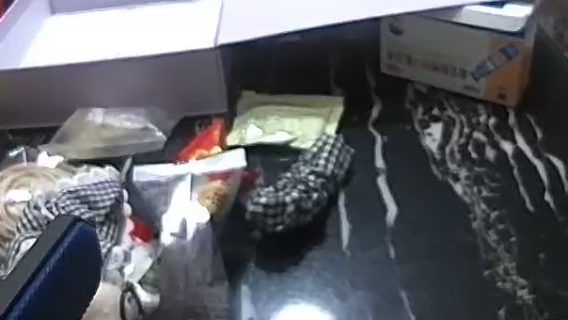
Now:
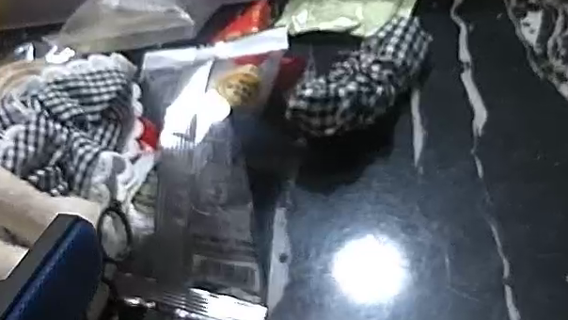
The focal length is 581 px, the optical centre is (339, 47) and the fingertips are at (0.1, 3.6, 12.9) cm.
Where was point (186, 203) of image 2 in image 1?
[182, 283]
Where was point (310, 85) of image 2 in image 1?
[264, 193]
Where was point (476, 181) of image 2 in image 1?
[389, 260]
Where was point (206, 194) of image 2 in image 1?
[196, 276]
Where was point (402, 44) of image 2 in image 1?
[330, 158]
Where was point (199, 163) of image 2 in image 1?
[191, 254]
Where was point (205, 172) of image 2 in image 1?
[195, 261]
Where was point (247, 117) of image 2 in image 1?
[220, 219]
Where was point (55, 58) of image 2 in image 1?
[45, 162]
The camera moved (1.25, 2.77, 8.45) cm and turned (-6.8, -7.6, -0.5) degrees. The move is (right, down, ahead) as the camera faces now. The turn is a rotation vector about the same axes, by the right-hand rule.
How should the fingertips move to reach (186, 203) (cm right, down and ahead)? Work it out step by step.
Same point in image 1: (182, 283)
Lens distortion: too large to triangulate
Depth: about 19.4 cm
Right of the camera: about -5.4 cm
Down from the camera: about 5.5 cm
From the fingertips = (right, down, depth) - fingertips = (-5.4, 5.5, 19.4) - (0.1, 3.6, 12.9) = (-5.5, 1.9, 6.5) cm
Would closing now pinch that exact spot? no
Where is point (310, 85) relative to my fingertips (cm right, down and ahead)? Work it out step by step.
Same point in image 1: (264, 193)
Lens distortion: too large to triangulate
Depth: about 24.3 cm
Right of the camera = (x - centre x) * depth / focal length = (310 - 339) * 24.3 / 581 = -1.2 cm
Down from the camera = (y - centre y) * depth / focal length = (85 - 47) * 24.3 / 581 = 1.6 cm
From the fingertips = (right, down, depth) - fingertips = (-1.2, 1.6, 24.3) - (0.1, 3.6, 12.9) = (-1.3, -2.0, 11.4) cm
Would closing now pinch that exact spot? no
